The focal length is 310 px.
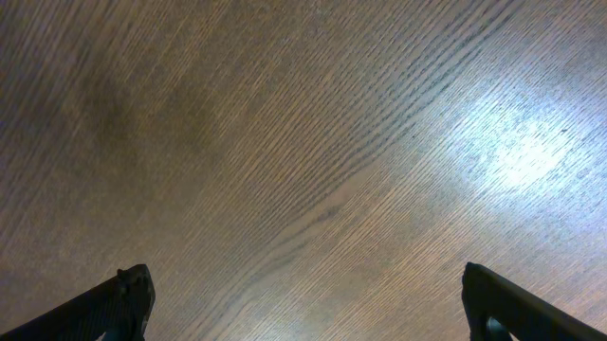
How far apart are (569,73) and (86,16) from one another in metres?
0.297

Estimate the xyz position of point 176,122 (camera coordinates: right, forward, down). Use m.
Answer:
(-0.079, 0.197, -0.030)

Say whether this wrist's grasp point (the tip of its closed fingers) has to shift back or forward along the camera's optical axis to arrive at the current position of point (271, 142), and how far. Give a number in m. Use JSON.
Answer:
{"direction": "forward", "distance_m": 0.108}

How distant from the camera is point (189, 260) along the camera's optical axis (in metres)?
0.231

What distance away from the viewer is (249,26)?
0.589ft

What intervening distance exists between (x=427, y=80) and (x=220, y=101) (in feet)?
0.430

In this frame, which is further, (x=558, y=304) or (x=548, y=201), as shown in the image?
(x=558, y=304)

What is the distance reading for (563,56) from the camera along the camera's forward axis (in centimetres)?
19.1

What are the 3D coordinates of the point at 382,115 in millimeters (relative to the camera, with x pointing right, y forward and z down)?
(53, 199, -35)

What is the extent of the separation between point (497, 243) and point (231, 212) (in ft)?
0.667

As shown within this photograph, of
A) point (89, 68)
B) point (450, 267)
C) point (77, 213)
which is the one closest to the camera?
point (89, 68)

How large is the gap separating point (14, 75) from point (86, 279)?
5.92 inches

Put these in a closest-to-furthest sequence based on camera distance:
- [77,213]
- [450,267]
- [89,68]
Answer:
[89,68] < [77,213] < [450,267]

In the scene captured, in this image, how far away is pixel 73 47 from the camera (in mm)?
180

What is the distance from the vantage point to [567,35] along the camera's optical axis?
7.37 inches

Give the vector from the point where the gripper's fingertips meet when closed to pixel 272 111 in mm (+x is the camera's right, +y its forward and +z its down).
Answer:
(-18, 102, -72)

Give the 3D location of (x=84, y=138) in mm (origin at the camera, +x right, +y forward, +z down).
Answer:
(-140, 198, -20)

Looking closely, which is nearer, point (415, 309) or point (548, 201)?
point (548, 201)

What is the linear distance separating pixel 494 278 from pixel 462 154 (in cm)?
15.0

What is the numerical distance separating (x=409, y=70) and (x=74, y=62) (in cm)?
20.4

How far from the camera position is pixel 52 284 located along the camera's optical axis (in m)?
0.234

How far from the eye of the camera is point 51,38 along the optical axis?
0.178m

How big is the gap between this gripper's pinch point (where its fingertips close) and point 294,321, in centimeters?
18.4

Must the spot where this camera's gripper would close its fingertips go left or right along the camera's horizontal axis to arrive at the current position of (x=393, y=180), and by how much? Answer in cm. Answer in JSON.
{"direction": "right", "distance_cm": 6.5}

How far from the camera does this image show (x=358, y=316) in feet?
0.834

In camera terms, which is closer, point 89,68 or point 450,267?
point 89,68

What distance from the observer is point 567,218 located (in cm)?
23.0
